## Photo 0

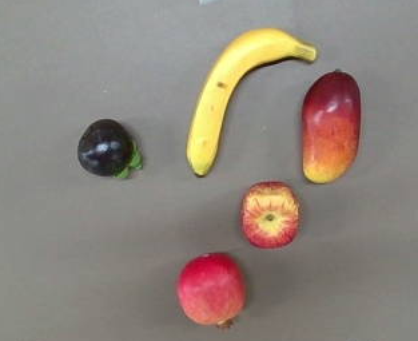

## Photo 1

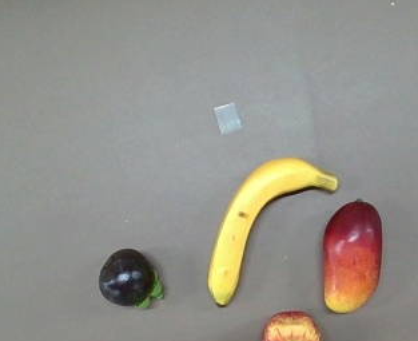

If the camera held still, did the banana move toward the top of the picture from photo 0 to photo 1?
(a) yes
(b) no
(b)
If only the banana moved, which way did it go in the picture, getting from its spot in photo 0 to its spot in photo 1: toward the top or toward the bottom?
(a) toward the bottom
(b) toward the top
(a)
